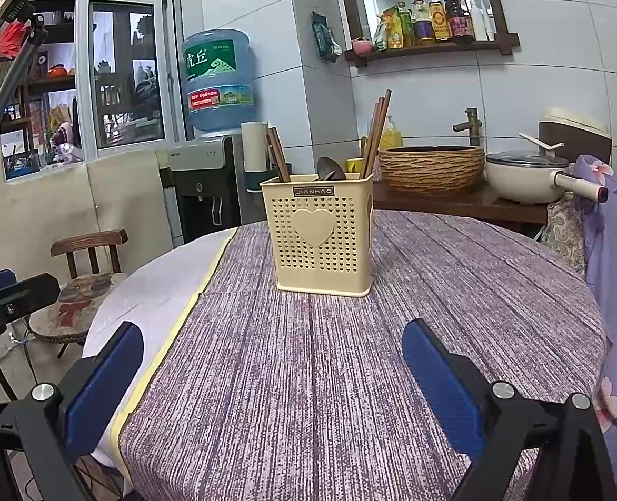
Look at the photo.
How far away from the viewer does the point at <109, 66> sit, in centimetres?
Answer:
The estimated depth of the point at <109, 66> from the camera is 92.6 centimetres.
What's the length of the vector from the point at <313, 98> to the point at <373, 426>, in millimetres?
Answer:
In the real scene, the point at <313, 98> and the point at <373, 426> are separated by 1114 millimetres, point to point.
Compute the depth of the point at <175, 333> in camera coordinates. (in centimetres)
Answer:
The camera is separated from the point at <175, 333> by 36.3 centimetres.
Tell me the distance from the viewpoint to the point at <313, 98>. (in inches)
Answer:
The estimated depth of the point at <313, 98> from the camera is 43.2 inches.
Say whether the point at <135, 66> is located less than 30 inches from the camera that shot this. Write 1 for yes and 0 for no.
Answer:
0
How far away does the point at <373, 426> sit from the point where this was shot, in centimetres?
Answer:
Measured from the camera, the point at <373, 426> is 22.2 centimetres away.
